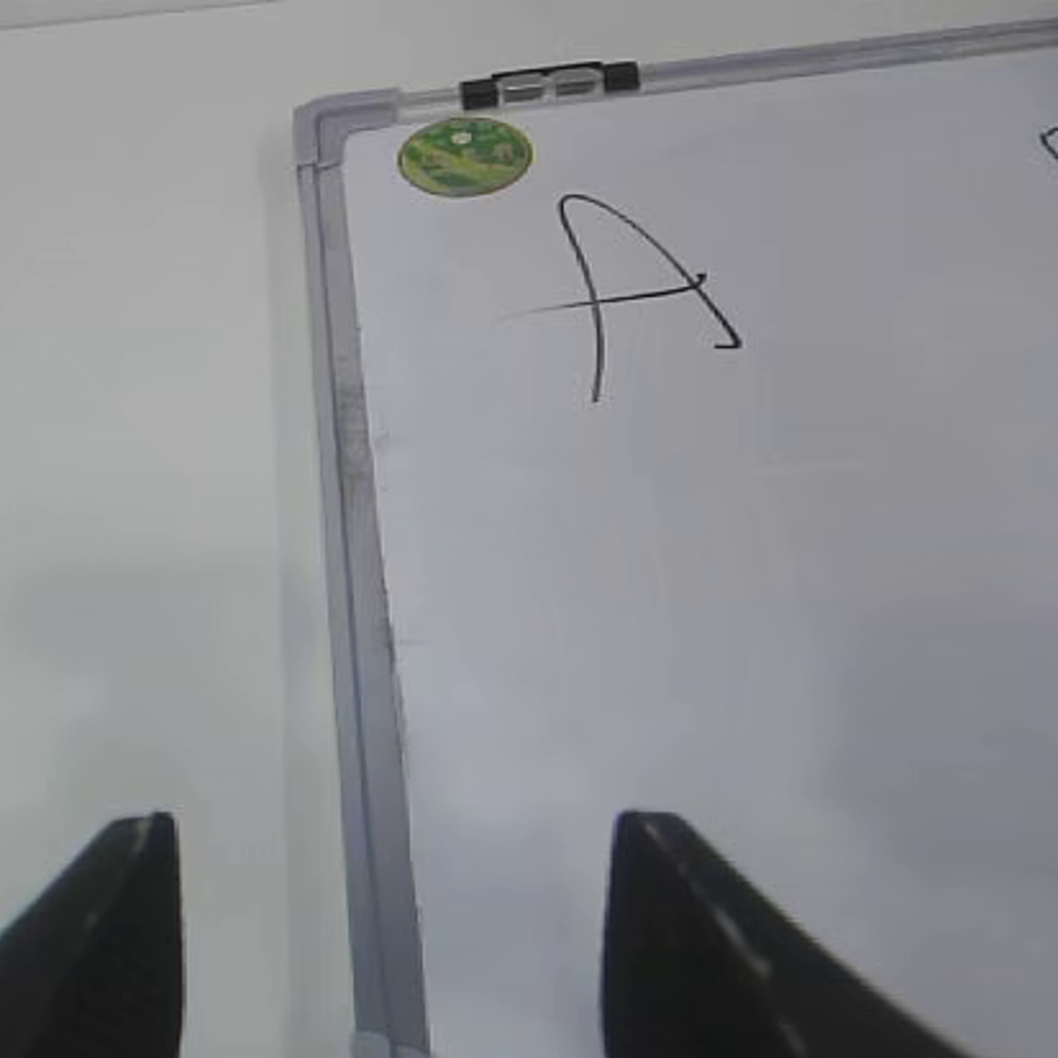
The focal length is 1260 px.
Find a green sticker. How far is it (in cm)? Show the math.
Location: (462, 154)
Endpoints: (400, 157), (531, 157)
Size in pixels = 531 - 400 = 131 px
Real size ~ 5.6 cm
Distance from the camera = focal length * real size / size in pixels = 1260 * 5.6 / 131 = 53.9 cm
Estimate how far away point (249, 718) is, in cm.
37.4
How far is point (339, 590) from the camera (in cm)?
40.0
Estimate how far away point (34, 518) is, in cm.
43.0
